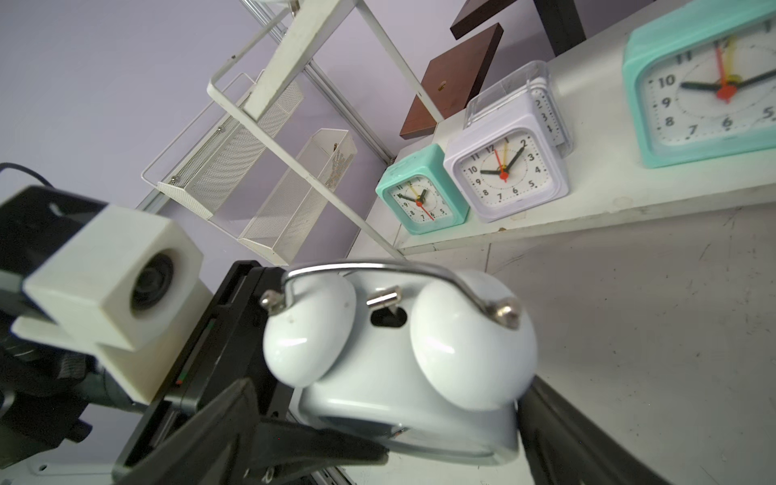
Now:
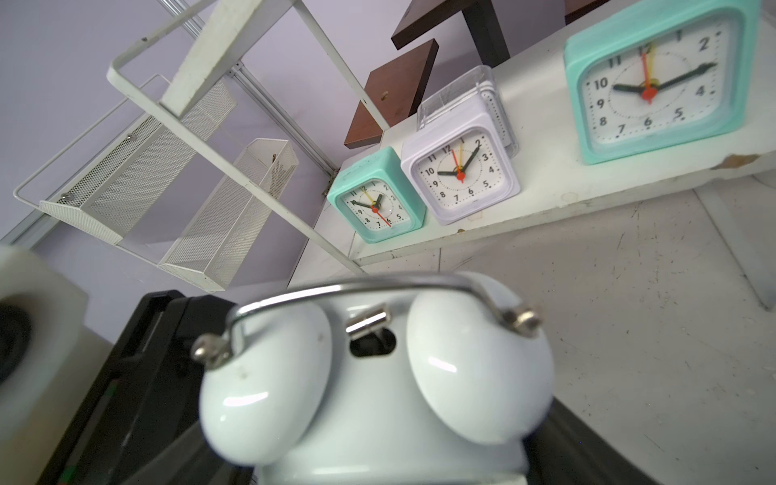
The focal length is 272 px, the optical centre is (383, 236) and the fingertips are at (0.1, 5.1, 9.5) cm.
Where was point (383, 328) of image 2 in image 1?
[398, 307]
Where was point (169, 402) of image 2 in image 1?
[246, 342]
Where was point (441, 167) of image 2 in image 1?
[484, 166]
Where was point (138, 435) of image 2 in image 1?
[224, 360]
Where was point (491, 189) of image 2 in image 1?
[537, 189]
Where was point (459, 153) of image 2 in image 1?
[503, 153]
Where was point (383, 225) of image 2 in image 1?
[427, 218]
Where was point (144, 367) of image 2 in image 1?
[232, 313]
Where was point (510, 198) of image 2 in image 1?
[557, 199]
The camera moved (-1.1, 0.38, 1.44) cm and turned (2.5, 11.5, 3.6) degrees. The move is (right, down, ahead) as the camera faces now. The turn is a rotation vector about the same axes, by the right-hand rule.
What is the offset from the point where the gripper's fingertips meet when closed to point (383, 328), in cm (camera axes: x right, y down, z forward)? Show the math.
Match in image 1: (398, 307)
Lens distortion: small
Corrected for the turn = (398, 307) rotated by (-2.5, -11.5, -3.6) degrees = (348, 321)
Shift in x = 348 − 383 = -35 px
Pixels from centre = 348 − 383 = -35 px
Depth = (focal length × move right − pixels from centre × move ahead) ÷ shift = (272 × (-1.1) − (-35) × 1.44) ÷ (-35) = (-299.2 − (-50.4)) ÷ (-35) = -248.8 ÷ (-35) = 7.1 cm
Right of the camera ≈ 0.0 cm
Down from the camera ≈ 2.2 cm
Offset = (right, down, depth) − fingertips = (0.0, 2.2, 7.1) − (0.1, 5.1, 9.5) = (-0.1, -2.9, -2.4) cm
Is that point where the fingertips would close? no
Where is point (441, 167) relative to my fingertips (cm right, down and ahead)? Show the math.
Match in image 1: (484, 166)
Lens distortion: small
Corrected for the turn = (484, 166) rotated by (-2.5, -11.5, -3.6) degrees = (421, 178)
Shift in x = 421 − 441 = -20 px
Pixels from centre = 421 − 383 = 38 px
Depth = (focal length × move right − pixels from centre × move ahead) ÷ shift = (272 × (-1.1) − 38 × 1.44) ÷ (-20) = (-299.2 − 54.72) ÷ (-20) = -353.92 ÷ (-20) = 17.7 cm
Right of the camera ≈ 3.8 cm
Down from the camera ≈ -4.2 cm
Offset = (right, down, depth) − fingertips = (3.8, -4.2, 17.7) − (0.1, 5.1, 9.5) = (3.7, -9.3, 8.2) cm
Is that point where the fingertips would close? no
